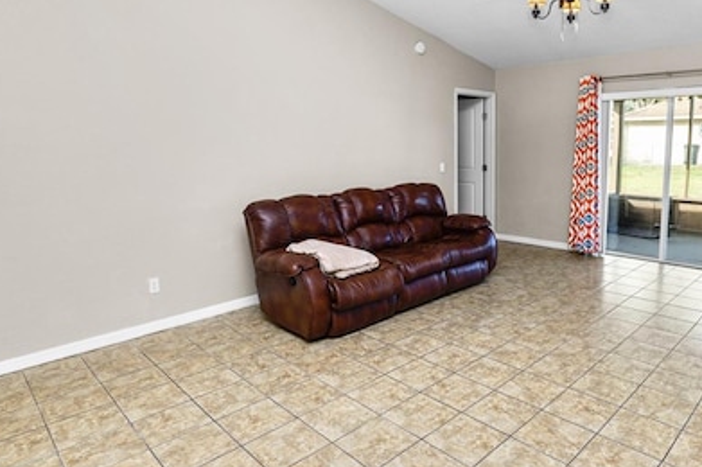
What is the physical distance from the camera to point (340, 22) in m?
4.54

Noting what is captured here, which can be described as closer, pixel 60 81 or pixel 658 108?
pixel 60 81

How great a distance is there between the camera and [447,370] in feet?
9.48

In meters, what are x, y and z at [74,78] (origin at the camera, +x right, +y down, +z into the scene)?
(-1.76, -1.03, 3.39)

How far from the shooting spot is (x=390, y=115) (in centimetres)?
512

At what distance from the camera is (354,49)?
4.69 m

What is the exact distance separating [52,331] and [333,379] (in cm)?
193

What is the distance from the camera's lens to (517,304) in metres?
3.95

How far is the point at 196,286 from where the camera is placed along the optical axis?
13.3ft

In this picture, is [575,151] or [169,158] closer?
[169,158]

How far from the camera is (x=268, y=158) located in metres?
4.29

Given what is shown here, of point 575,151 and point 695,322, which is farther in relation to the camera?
point 575,151

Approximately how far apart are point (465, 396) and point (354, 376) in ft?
2.29

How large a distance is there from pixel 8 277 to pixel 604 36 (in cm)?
542

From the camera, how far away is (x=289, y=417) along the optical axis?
256 centimetres

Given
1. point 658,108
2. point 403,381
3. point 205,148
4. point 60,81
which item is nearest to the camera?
point 403,381

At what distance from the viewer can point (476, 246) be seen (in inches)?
170

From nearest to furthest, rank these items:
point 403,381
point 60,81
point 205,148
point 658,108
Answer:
point 403,381
point 60,81
point 205,148
point 658,108

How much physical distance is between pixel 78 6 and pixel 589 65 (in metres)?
4.99

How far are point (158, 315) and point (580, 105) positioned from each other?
4.85m

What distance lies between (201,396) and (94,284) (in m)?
1.31

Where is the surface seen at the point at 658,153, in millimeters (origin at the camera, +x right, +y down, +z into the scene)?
(3505, -908, 4770)

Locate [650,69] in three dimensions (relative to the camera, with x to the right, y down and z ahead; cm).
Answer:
(331, -181, 458)
